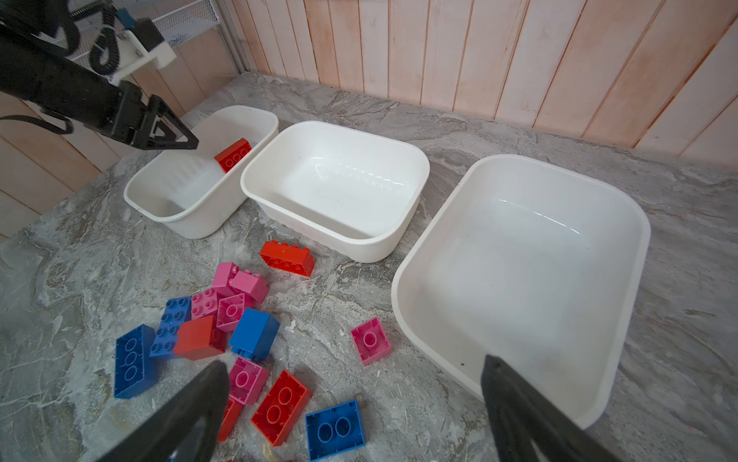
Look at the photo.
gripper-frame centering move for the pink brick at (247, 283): left by 12 cm and down by 11 cm
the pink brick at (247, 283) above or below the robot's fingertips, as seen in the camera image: above
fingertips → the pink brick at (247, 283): 25 cm
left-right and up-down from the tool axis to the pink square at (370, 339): right by 2 cm and down by 13 cm
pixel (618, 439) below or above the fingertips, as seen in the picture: below
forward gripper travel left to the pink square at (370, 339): 12 cm
